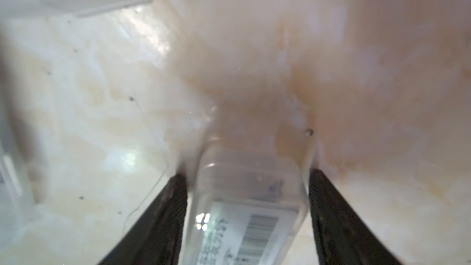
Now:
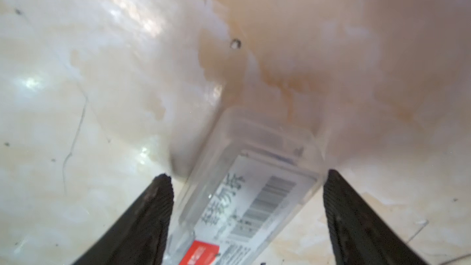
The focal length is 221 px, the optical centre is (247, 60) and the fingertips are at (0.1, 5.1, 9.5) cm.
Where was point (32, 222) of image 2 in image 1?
[81, 264]
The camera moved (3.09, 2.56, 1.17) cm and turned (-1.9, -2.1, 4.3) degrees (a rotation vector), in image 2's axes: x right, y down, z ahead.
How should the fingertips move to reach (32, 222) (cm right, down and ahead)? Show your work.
Same point in image 1: (81, 264)
Lens distortion: small
With the camera's turn undone = (81, 264) rotated by (1.9, 2.1, -4.3) degrees = (112, 257)
Disparity in x = 112 - 32 = 80 px
Pixels from centre = 112 - 247 = -135 px
Depth = (focal length × move right - pixels from centre × move ahead) / disparity = (221 × 3.09 - (-135) × 1.17) / 80 = (682.89 - (-157.95)) / 80 = 840.84 / 80 = 10.5 cm
Right of the camera ≈ -10.3 cm
Down from the camera ≈ 7.2 cm
Offset = (right, down, depth) - fingertips = (-10.3, 7.2, 10.5) - (0.1, 5.1, 9.5) = (-10.4, 2.1, 1.0) cm
Between the fingers? no
